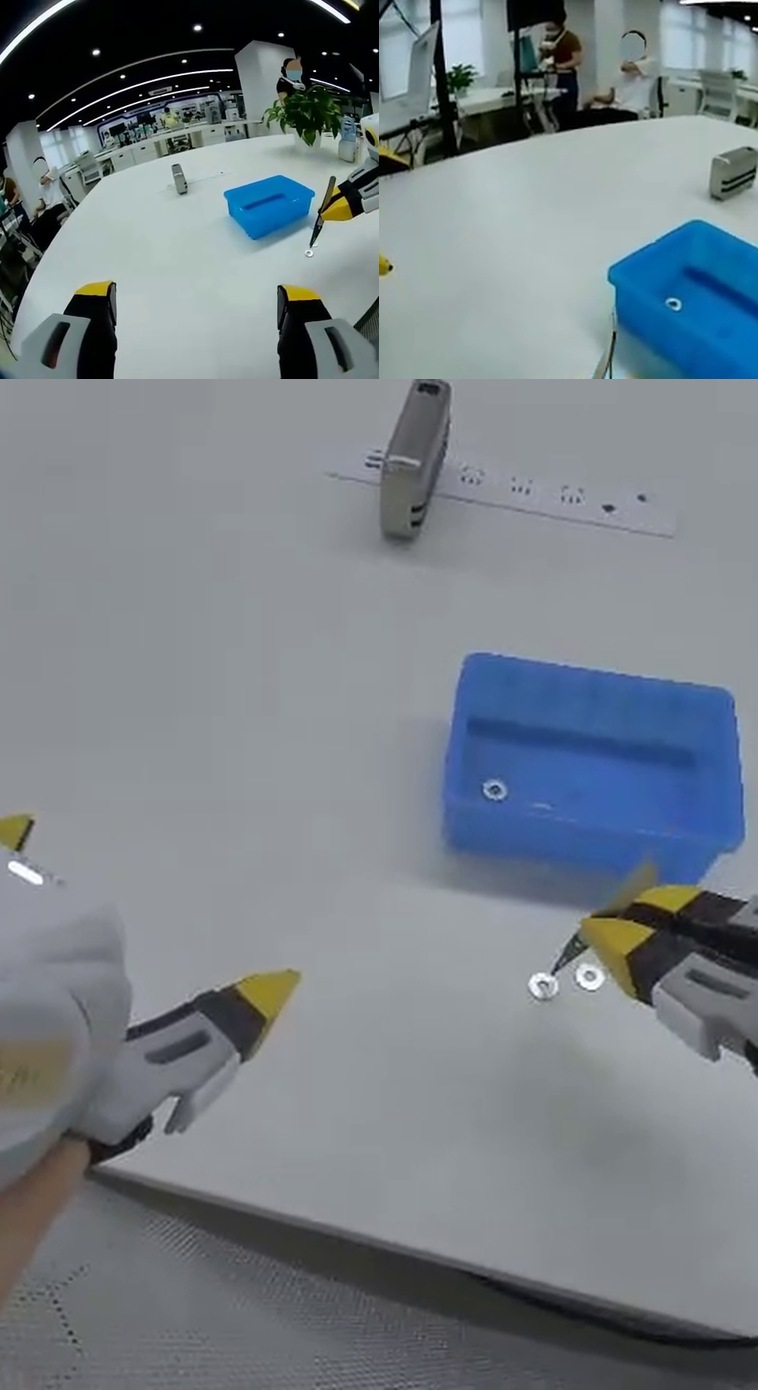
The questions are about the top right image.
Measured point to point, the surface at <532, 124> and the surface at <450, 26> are 9.3 ft apart.
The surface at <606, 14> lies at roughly 13.7 ft from the camera.
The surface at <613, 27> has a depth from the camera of 13.6 ft.
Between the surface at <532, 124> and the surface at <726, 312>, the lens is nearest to the surface at <726, 312>.
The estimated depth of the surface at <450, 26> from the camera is 12.9 ft.
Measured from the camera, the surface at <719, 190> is 1.4 ft away.
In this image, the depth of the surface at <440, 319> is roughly 0.8 ft.
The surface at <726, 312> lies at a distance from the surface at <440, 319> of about 0.9 ft.
